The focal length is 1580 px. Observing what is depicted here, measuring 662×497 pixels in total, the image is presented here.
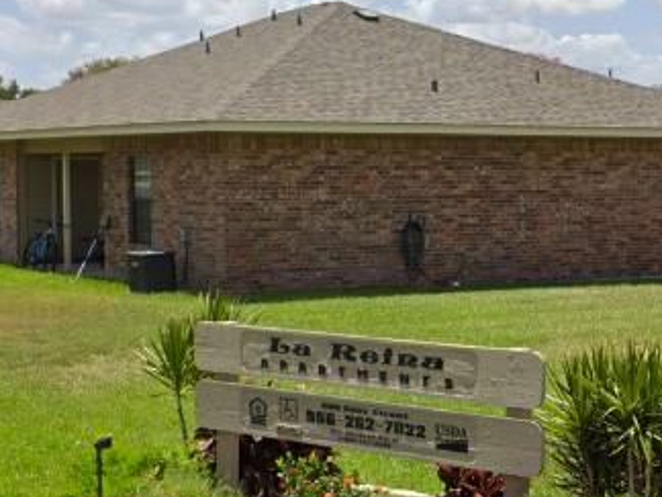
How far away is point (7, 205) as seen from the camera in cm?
3313

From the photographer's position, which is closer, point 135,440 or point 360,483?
point 360,483

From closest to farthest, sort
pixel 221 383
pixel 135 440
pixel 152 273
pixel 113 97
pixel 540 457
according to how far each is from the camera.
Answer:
pixel 540 457
pixel 221 383
pixel 135 440
pixel 152 273
pixel 113 97

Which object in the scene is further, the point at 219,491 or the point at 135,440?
the point at 135,440

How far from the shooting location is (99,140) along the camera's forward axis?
28392 millimetres

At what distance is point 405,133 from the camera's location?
2566cm

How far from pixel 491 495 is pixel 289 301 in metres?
15.6

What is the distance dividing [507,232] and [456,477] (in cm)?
1978

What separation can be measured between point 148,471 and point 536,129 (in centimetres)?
1875

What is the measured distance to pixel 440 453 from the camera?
296 inches

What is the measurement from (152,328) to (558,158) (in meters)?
10.5

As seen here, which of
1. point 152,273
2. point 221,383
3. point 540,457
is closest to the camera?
point 540,457

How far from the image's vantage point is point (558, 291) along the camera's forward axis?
82.3 feet

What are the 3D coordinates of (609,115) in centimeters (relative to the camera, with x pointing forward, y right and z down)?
(2805, 496, -236)

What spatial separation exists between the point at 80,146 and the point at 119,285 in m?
3.70

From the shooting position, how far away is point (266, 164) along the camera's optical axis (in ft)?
81.8

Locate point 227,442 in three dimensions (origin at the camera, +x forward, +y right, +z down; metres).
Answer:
(8.50, -0.56, 1.05)

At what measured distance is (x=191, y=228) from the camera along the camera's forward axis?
25557 mm

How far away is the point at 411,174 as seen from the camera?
26198mm

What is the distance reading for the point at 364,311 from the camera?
21.1 meters

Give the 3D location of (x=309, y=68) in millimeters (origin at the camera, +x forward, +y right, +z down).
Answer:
(27223, -365, -3082)

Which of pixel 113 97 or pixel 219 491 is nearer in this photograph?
pixel 219 491

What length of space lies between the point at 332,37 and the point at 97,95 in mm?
5064
